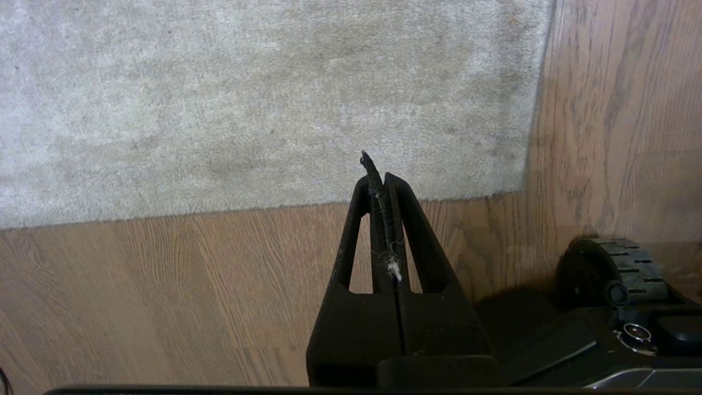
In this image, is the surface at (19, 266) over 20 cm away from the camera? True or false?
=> true
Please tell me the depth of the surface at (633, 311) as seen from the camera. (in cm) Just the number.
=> 37.6
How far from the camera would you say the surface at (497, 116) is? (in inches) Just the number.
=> 17.3
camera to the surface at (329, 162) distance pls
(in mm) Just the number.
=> 478
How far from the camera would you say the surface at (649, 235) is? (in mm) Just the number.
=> 531
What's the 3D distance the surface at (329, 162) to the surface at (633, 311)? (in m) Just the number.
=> 0.386
